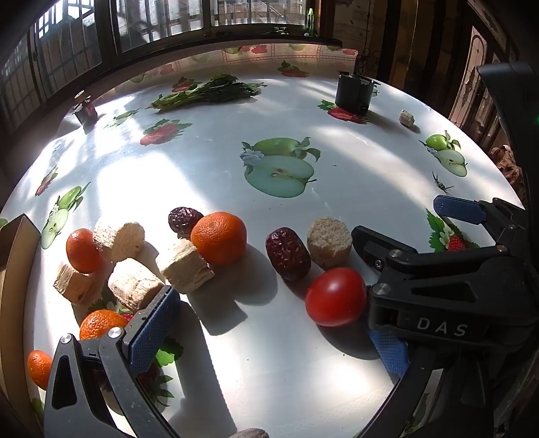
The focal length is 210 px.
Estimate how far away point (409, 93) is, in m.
0.816
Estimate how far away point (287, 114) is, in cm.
25.0
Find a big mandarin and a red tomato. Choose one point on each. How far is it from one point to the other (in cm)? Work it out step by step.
Big mandarin: at (219, 235), depth ≈ 10.7 cm
Red tomato: at (336, 300), depth ≈ 8.7 cm
Difference across the image ≈ 6.4 cm
Depth difference = 10.7 - 8.7 = 2.0 cm
Straight-line distance = sqrt(difference across the image^2 + depth difference^2) = sqrt(6.4^2 + 2.0^2) = 6.7 cm
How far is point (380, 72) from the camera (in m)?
0.889
